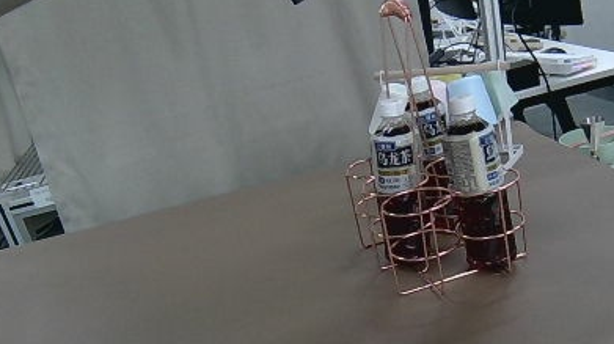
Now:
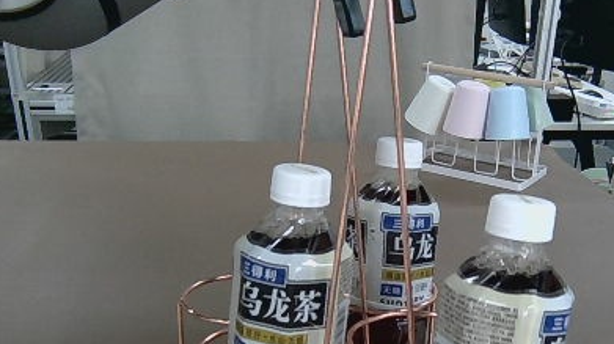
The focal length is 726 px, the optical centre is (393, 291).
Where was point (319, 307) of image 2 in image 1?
moved
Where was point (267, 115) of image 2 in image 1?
[239, 157]
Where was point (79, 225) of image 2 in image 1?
[75, 325]
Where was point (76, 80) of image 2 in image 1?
[47, 171]
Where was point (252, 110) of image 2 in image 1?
[223, 156]
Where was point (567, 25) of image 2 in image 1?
out of view
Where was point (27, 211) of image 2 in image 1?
[23, 323]
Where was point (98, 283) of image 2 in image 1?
out of view
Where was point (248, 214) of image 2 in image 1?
[238, 271]
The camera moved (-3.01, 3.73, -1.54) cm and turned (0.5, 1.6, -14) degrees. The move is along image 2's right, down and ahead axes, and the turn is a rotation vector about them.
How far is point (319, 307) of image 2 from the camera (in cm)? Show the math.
In image 1: it moved, so can't triangulate
Depth by eye ≈ 35.8 cm
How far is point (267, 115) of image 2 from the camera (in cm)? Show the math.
In image 1: (239, 157)
Lens distortion: small
With the camera's turn undone = (239, 157) rotated by (-0.5, -1.6, 14) degrees = (255, 127)
Disparity in x = 255 − 267 = -12 px
Pixels from centre = 255 − 393 = -138 px
Depth = (focal length × move right − pixels from centre × move ahead) ÷ disparity = (726 × (-3.01) − (-138) × (-1.54)) ÷ (-12) = (-2185.26 − 212.52) ÷ (-12) = -2397.78 ÷ (-12) = 199.8 cm
